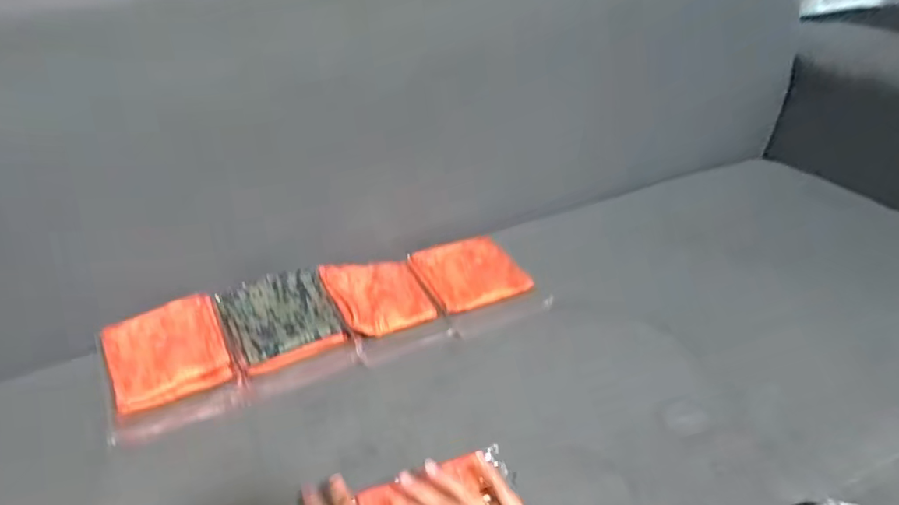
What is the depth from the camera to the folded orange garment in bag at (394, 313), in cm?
64.2
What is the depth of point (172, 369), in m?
0.575
